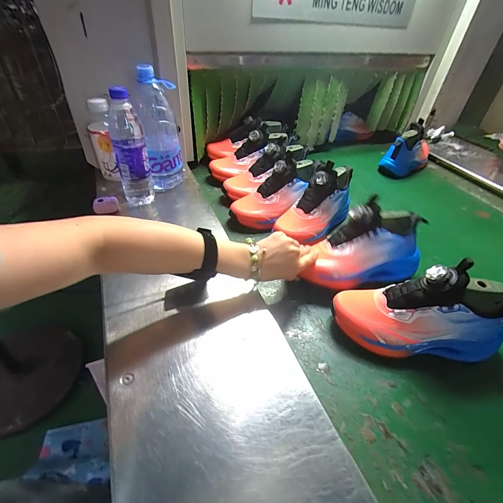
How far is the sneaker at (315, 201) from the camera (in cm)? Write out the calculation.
Edge pixels: (351, 168), (295, 239)
Real size across the line of sight ≈ 20.3 cm
Apparent size = √((351 - 295)² + (239 - 168)²) = 90 px
Focal length ≈ 290 px
Distance = focal length · real size / apparent size = 290 · 20.3 / 90 = 65.4 cm
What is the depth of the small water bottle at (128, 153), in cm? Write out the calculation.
Edge pixels: (113, 86), (143, 205)
Real size across the line of sight ≈ 25.0 cm
Apparent size = √((143 - 113)² + (205 - 86)²) = 123 px
Distance = focal length · real size / apparent size = 290 · 25.0 / 123 = 58.9 cm
